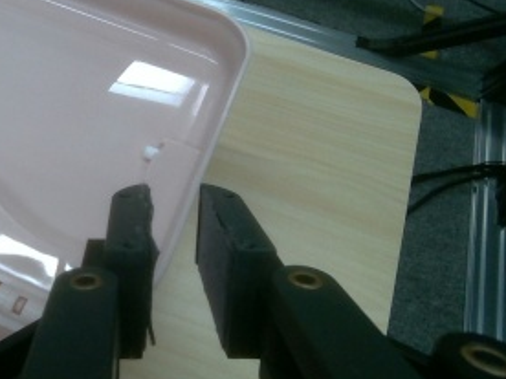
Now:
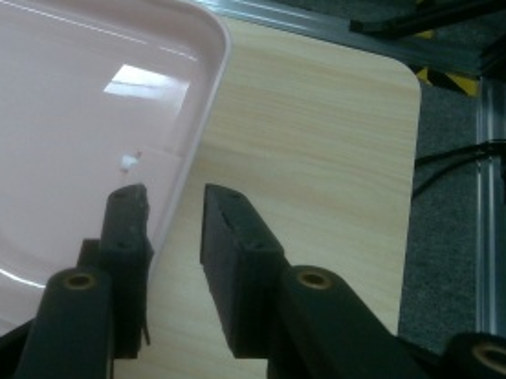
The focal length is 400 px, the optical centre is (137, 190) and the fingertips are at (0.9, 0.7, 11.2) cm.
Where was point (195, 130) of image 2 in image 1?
[214, 128]
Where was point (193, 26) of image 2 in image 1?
[216, 31]
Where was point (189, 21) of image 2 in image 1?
[213, 26]
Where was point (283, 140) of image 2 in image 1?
[289, 144]
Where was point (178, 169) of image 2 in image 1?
[197, 159]
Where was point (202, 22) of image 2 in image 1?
[225, 29]
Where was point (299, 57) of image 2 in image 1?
[309, 67]
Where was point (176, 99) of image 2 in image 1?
[196, 98]
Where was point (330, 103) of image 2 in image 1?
[336, 112]
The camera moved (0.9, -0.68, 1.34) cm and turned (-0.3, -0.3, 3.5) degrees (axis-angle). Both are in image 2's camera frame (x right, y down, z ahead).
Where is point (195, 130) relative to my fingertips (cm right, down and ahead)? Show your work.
Same point in image 1: (214, 128)
Lens distortion: small
Without the rotation = (214, 128) rotated by (0.3, 0.3, -3.5) degrees = (212, 121)
Shift in x = 212 − 195 = 17 px
Pixels from centre = 212 − 137 = 75 px
Depth = (focal length × move right − pixels from centre × move ahead) ÷ shift = (400 × 0.9 − 75 × 1.34) ÷ 17 = (360 − 100.5) ÷ 17 = 259.5 ÷ 17 = 15.3 cm
Right of the camera = (x − centre x) × depth ÷ focal length = (195 − 137) × 15.3 ÷ 400 = 2.2 cm
Down from the camera = (y − centre y) × depth ÷ focal length = (130 − 190) × 15.3 ÷ 400 = -2.3 cm
From the fingertips = (right, down, depth) − fingertips = (2.2, -2.3, 15.3) − (0.9, 0.7, 11.2) = (1.3, -3.0, 4.1) cm
Between the fingers? no
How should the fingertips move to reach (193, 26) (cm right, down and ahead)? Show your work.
Same point in image 1: (216, 31)
Lens distortion: small
Without the rotation = (216, 31) rotated by (0.3, 0.3, -3.5) degrees = (208, 24)
Shift in x = 208 − 193 = 15 px
Pixels from centre = 208 − 137 = 71 px
Depth = (focal length × move right − pixels from centre × move ahead) ÷ shift = (400 × 0.9 − 71 × 1.34) ÷ 15 = (360 − 95.14) ÷ 15 = 264.86 ÷ 15 = 17.7 cm
Right of the camera = (x − centre x) × depth ÷ focal length = (193 − 137) × 17.7 ÷ 400 = 2.5 cm
Down from the camera = (y − centre y) × depth ÷ focal length = (26 − 190) × 17.7 ÷ 400 = -7.3 cm
From the fingertips = (right, down, depth) − fingertips = (2.5, -7.3, 17.7) − (0.9, 0.7, 11.2) = (1.6, -8.0, 6.5) cm
Between the fingers? no
